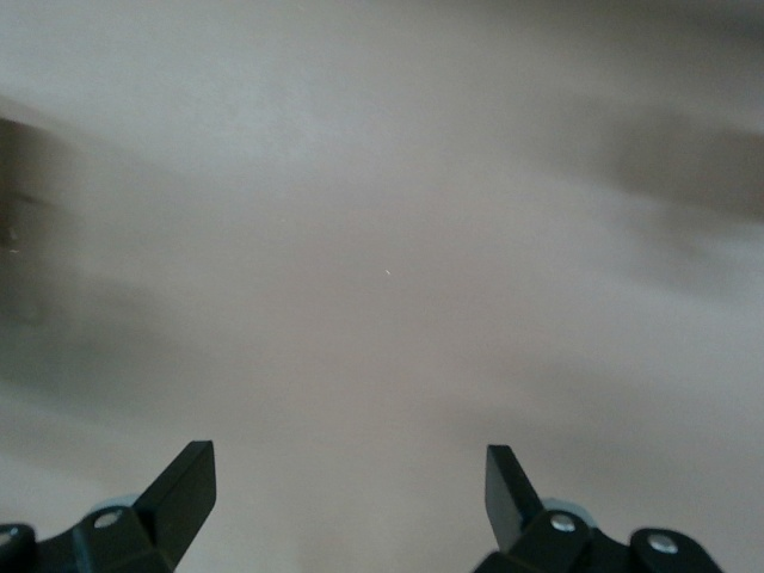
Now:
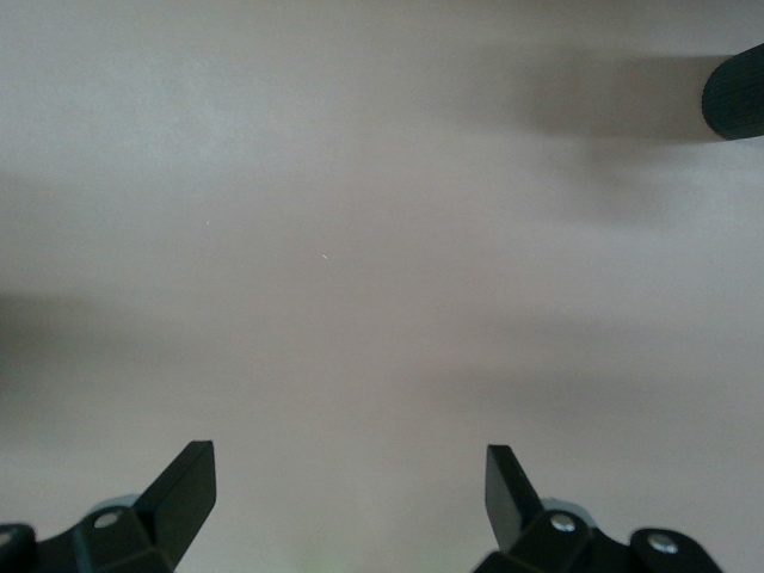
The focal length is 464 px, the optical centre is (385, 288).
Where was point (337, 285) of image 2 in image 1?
[394, 301]
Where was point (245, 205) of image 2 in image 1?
[322, 210]
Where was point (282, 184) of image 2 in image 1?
[361, 195]
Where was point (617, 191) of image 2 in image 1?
[688, 259]
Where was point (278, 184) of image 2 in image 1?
[357, 195]
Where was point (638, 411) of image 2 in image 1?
[671, 481]
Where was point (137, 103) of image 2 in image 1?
[242, 98]
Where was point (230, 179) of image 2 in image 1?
[313, 183]
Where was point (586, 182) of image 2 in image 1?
[658, 244]
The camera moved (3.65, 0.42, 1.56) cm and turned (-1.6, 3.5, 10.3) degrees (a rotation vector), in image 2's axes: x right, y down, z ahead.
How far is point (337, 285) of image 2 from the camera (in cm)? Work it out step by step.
Same point in image 1: (394, 301)
Lens distortion: small
With the camera's turn undone = (394, 301) rotated by (1.6, -3.5, -10.3) degrees = (367, 289)
Disparity in x = 367 - 337 = 30 px
Pixels from centre = 367 - 385 = -18 px
Depth = (focal length * move right - pixels from centre * move ahead) / disparity = (464 * 3.65 - (-18) * 1.56) / 30 = (1693.6 - (-28.08)) / 30 = 1721.68 / 30 = 57.4 cm
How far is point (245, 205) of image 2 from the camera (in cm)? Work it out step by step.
Same point in image 1: (322, 210)
Lens distortion: small
With the camera's turn undone = (322, 210) rotated by (1.6, -3.5, -10.3) degrees = (278, 211)
Disparity in x = 278 - 245 = 33 px
Pixels from centre = 278 - 385 = -107 px
Depth = (focal length * move right - pixels from centre * move ahead) / disparity = (464 * 3.65 - (-107) * 1.56) / 33 = (1693.6 - (-166.92)) / 33 = 1860.52 / 33 = 56.4 cm
